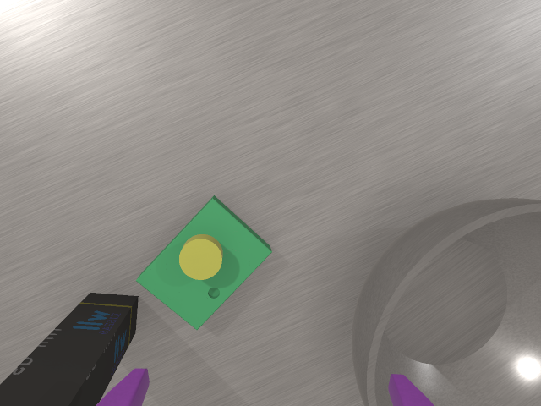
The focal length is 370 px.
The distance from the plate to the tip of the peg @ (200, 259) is 0.4 inches.
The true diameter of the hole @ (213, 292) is 0.3 inches.
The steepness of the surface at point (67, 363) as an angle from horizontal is 90°.
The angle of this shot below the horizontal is 79°.
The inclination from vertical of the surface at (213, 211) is 90°.
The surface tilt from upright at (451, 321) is 90°.
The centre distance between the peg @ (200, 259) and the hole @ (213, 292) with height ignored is 1.0 inches.
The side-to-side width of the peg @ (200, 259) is 1.0 inches.
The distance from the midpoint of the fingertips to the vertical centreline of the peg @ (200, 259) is 1.4 inches.
